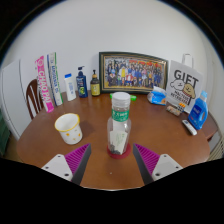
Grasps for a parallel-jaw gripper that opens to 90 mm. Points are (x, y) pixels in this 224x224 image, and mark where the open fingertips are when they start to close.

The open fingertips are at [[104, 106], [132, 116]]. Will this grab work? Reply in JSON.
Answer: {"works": true}

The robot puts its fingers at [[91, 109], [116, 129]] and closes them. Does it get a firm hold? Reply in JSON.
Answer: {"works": false, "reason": "misses"}

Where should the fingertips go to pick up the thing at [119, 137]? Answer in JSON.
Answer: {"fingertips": [[106, 109], [134, 111]]}

